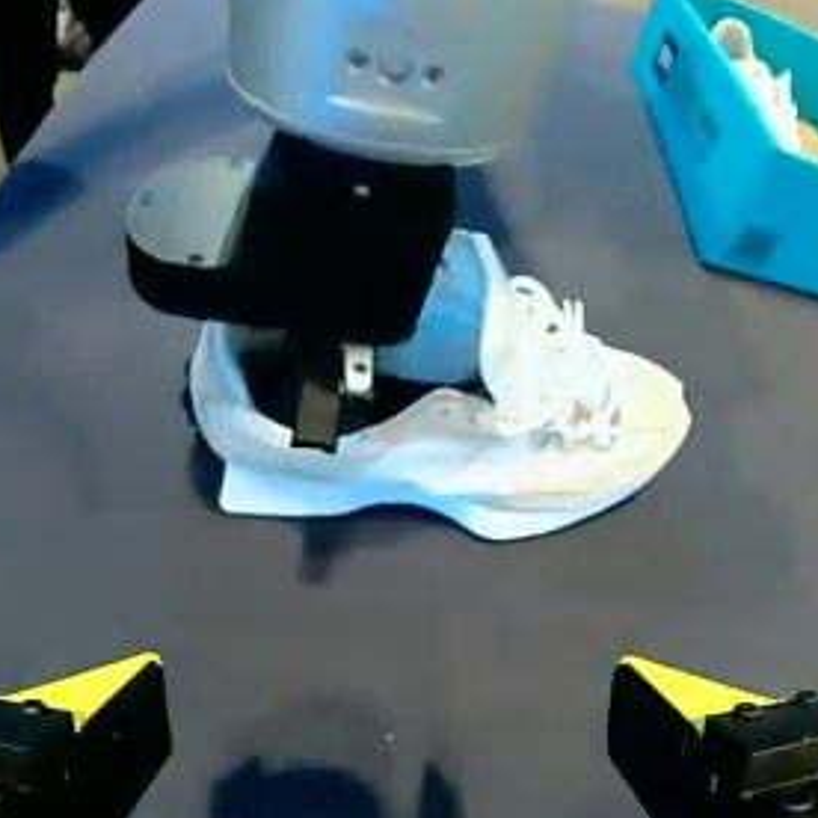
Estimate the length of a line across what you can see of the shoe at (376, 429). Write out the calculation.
Physical size ~ 22.5 cm
Edge pixels: (223, 486), (604, 346)
Size in the image = sqrt((604 - 223)**2 + (486 - 346)**2) = 406 px
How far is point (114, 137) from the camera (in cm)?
50.1
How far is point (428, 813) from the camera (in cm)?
28.7
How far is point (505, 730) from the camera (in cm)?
31.0
